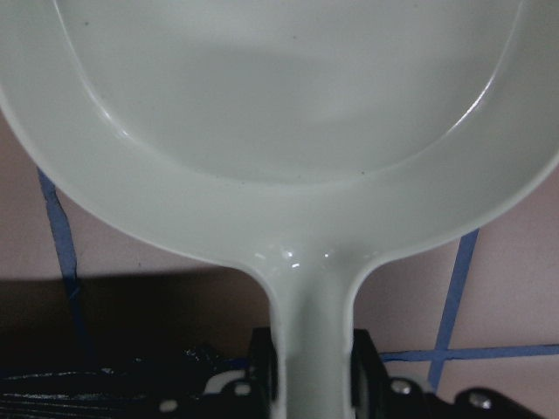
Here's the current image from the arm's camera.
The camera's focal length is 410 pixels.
> How do the spot at (257,381) and the spot at (293,216) compare, which is closer to the camera?
the spot at (257,381)
> Which lies at a shorter distance from the camera: the spot at (289,229) or the spot at (347,367)?
the spot at (347,367)
> how far is it the spot at (257,196) to the spot at (447,42)
(in cm)
11.0 cm
> how far is it the spot at (216,15) to the spot at (293,216)
(in cm)
9.3 cm
